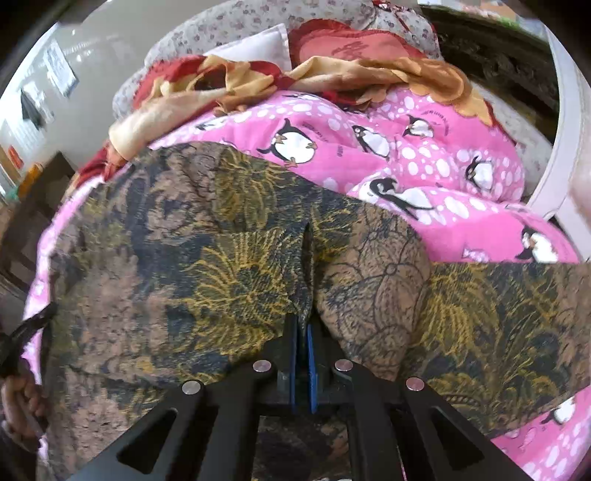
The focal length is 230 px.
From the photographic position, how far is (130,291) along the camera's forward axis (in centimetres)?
15.1

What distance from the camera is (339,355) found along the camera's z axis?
0.086 metres

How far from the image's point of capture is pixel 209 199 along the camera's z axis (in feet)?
0.529

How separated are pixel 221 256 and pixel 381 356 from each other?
106mm

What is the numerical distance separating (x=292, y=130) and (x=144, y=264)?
0.548 ft

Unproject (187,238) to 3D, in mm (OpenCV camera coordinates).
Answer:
(-77, -15, 148)

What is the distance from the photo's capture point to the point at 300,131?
0.562 ft

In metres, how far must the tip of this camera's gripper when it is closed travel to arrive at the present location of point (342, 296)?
0.036

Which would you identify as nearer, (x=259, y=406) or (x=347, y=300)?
(x=259, y=406)

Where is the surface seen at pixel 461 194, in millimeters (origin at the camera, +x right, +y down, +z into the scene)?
(135, -54, 145)

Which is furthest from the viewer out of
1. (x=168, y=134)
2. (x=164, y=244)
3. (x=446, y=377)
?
(x=168, y=134)

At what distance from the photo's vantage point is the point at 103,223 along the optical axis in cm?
19.2

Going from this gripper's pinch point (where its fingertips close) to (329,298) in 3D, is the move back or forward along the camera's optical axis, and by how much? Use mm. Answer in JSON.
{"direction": "back", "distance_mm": 21}

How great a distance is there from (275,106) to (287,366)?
235mm

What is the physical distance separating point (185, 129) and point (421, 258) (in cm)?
29.2

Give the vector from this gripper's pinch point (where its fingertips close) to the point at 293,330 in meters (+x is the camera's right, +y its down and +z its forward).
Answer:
(-0.002, -0.004, -0.028)

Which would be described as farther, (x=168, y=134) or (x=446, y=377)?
(x=168, y=134)

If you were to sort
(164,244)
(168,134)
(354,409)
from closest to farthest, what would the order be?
(354,409), (164,244), (168,134)

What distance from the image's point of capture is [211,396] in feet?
0.210

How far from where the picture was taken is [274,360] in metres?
0.083

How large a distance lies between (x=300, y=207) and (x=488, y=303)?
0.469ft

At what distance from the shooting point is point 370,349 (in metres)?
0.094

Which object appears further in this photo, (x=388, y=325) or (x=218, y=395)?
(x=388, y=325)

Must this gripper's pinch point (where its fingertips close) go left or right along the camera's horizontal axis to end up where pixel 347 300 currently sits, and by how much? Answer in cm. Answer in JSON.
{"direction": "right", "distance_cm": 2.3}

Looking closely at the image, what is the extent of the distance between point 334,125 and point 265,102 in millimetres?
105

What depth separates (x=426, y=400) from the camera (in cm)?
5.5

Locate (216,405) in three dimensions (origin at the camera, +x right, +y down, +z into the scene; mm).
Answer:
(-26, 48, 61)
